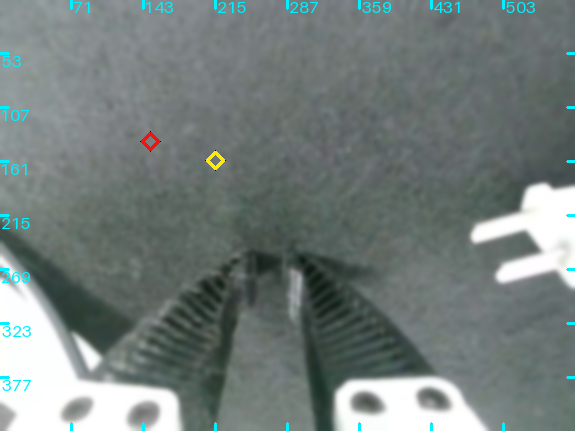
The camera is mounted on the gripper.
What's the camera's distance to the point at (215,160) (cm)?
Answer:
About 10.4 centimeters
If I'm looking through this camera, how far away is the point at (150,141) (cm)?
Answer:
About 10.3 centimeters
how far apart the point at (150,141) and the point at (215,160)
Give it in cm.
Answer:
About 1.7 centimeters
